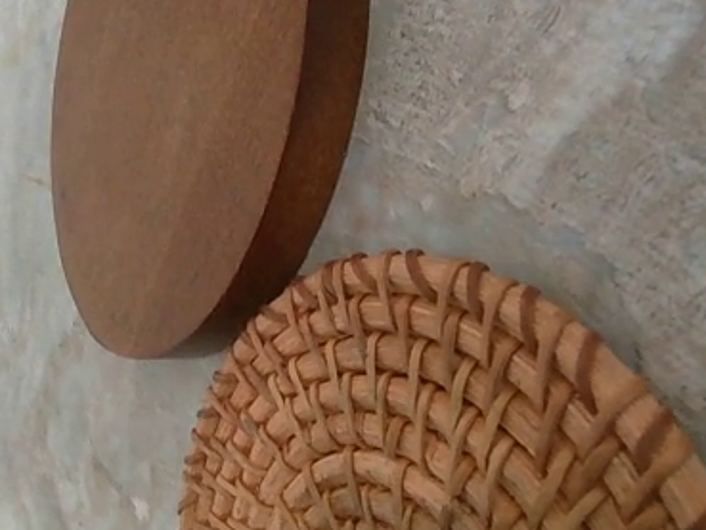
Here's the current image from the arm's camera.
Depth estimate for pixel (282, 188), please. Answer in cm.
11.1 cm
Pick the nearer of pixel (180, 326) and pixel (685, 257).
pixel (685, 257)
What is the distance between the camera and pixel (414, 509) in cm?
9.1 cm
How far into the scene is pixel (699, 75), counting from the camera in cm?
7.5 cm
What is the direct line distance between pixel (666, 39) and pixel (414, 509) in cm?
5.8 cm
